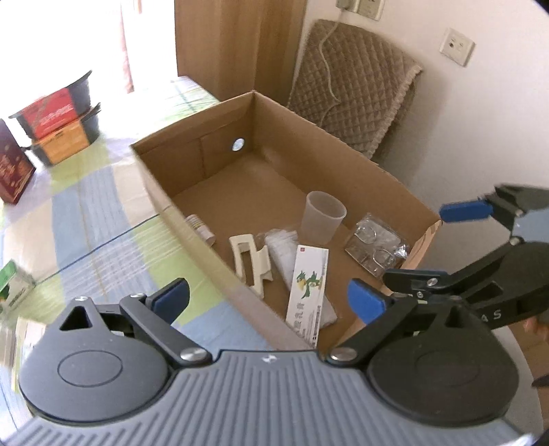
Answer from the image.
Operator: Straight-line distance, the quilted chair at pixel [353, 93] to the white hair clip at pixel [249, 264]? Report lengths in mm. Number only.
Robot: 657
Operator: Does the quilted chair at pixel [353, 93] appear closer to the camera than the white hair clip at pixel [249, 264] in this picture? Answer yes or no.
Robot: No
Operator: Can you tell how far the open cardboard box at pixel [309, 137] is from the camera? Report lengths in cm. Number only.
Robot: 34.6
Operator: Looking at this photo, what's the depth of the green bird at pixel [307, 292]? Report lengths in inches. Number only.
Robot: 11.1
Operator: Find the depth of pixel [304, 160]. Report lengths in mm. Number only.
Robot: 381
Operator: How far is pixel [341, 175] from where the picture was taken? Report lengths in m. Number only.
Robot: 0.339
